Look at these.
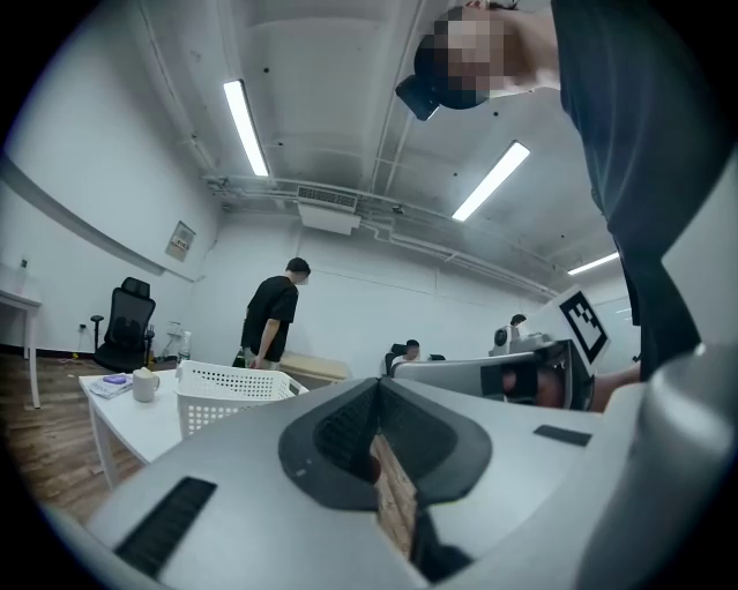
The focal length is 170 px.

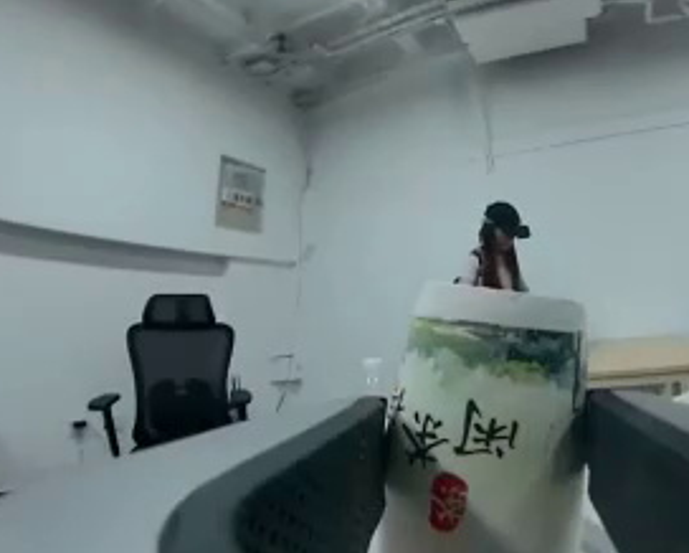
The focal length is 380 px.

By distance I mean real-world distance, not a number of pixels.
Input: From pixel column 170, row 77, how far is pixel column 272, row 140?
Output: approx 1.01 m
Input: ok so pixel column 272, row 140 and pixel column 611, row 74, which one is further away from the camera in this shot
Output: Pixel column 272, row 140, it's more distant.
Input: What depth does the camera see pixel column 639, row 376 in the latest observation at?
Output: I'd say 1.21 m.
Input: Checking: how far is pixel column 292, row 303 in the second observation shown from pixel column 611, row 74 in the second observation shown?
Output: Approximately 3.19 m.
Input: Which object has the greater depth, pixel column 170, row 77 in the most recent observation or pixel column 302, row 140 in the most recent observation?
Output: Pixel column 302, row 140 in the most recent observation is more distant.
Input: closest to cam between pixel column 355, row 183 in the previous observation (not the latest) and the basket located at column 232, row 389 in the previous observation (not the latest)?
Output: Pretty sure it's the basket located at column 232, row 389 in the previous observation (not the latest).
